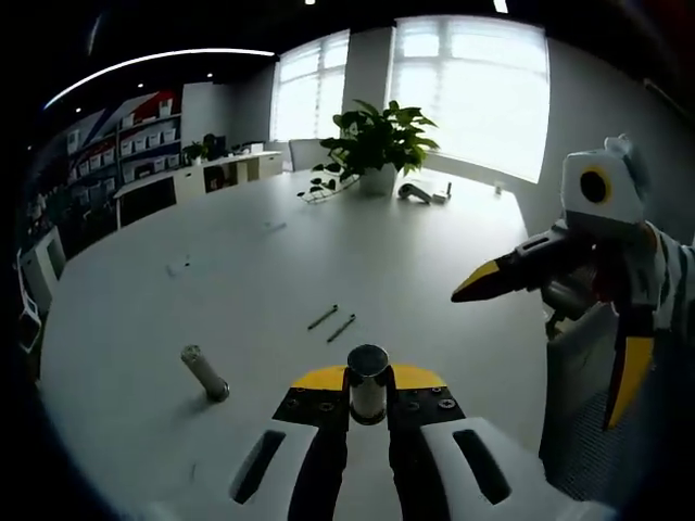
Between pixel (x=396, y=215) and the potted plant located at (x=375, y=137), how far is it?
Roughly 30.4cm

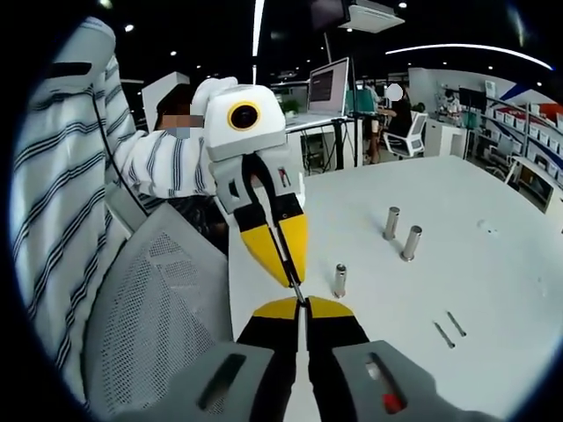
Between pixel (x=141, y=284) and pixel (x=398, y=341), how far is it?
Roughly 34.0cm

